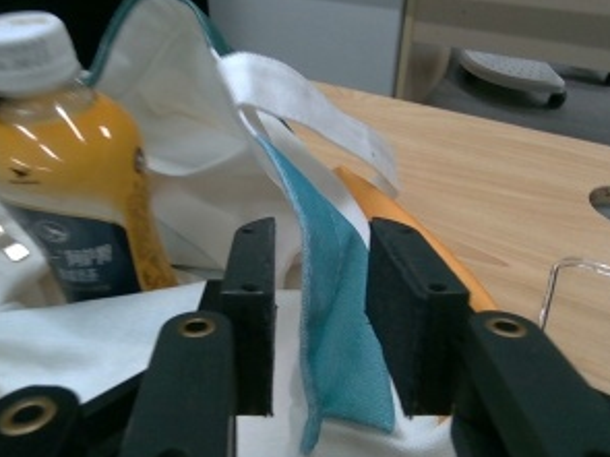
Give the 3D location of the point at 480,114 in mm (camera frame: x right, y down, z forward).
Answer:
(645, -419, 1681)

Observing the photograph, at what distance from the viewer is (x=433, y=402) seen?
0.08m

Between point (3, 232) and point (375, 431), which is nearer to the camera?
point (375, 431)

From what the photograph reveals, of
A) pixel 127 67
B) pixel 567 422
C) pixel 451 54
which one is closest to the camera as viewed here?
pixel 567 422

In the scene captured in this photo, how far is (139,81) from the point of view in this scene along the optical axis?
0.25 m

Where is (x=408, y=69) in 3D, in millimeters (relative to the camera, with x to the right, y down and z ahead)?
(330, -511, 1453)

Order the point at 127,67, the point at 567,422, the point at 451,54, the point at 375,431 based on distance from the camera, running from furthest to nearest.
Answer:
the point at 451,54 → the point at 127,67 → the point at 375,431 → the point at 567,422

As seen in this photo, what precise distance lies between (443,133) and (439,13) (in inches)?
42.45

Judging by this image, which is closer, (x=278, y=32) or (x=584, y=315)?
(x=584, y=315)

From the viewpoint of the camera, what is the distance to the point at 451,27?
4.336 ft

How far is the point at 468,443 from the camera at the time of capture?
0.07 m

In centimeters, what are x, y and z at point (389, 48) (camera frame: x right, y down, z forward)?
(26.3, -56.1, 140.9)

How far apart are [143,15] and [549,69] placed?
1.89 metres

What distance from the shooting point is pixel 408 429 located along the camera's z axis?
139mm

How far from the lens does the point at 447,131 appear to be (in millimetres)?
419

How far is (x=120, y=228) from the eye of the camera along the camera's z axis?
0.18 meters

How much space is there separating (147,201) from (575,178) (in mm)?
328

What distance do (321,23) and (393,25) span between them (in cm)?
24.8

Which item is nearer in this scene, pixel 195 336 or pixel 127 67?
pixel 195 336

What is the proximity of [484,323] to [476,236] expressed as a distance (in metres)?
0.26

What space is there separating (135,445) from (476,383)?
0.157ft

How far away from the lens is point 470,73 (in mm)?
1950

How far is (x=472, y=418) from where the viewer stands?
0.07 meters
